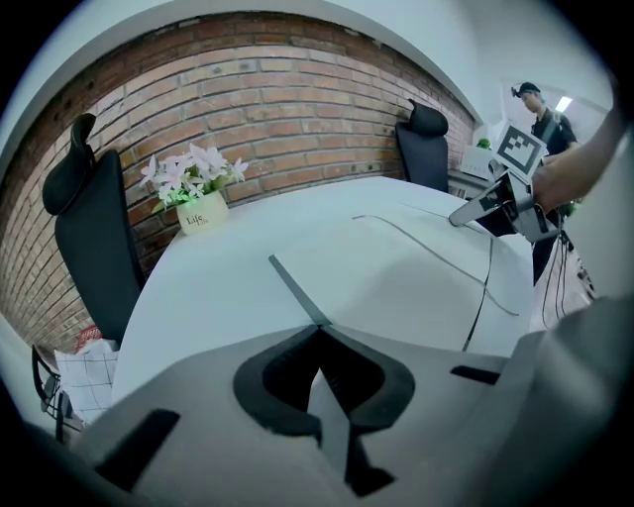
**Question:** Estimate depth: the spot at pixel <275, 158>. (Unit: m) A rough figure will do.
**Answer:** 0.45m from the camera.

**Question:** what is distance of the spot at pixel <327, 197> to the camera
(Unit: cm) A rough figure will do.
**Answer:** Maybe 39cm.

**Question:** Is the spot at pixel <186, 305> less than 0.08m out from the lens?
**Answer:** No

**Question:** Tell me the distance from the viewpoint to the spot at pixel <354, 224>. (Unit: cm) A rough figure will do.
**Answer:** Depth: 25cm.

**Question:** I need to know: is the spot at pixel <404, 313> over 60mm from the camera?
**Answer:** Yes

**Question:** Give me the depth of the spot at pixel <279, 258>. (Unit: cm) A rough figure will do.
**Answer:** Somewhere near 19cm.

